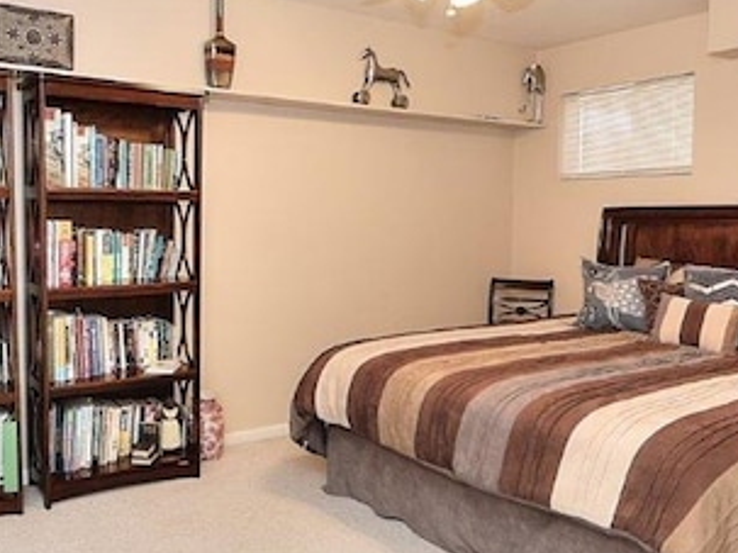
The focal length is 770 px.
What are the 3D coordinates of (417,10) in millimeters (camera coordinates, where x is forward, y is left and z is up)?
(4326, -262, 1489)

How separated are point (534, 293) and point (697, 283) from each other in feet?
4.22

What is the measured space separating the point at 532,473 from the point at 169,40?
262 cm

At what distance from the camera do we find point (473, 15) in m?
4.38

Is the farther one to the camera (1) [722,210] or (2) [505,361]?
(1) [722,210]

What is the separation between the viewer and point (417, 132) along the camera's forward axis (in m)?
4.76

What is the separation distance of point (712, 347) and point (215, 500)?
7.51ft

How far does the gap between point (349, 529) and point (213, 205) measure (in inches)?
69.7

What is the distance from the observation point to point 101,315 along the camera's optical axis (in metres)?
3.57

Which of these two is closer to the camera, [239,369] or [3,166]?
[3,166]

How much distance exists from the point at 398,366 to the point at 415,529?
643 millimetres

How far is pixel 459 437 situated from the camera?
273 centimetres

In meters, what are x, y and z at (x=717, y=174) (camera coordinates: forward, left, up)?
(4.38, -1.89, 0.56)

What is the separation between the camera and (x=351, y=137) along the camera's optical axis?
4.46m

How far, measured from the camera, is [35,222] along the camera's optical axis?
3.17 metres

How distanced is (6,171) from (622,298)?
2.94 m

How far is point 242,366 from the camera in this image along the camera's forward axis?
4159mm

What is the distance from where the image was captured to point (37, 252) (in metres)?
3.15

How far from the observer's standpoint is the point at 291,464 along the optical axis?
3872 mm

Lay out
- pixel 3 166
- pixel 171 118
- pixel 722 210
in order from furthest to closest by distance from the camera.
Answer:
pixel 722 210 > pixel 171 118 > pixel 3 166

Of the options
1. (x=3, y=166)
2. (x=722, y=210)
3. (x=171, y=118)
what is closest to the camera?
(x=3, y=166)

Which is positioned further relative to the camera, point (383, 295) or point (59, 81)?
point (383, 295)

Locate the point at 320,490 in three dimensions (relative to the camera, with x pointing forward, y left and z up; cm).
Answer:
(353, 23, -97)
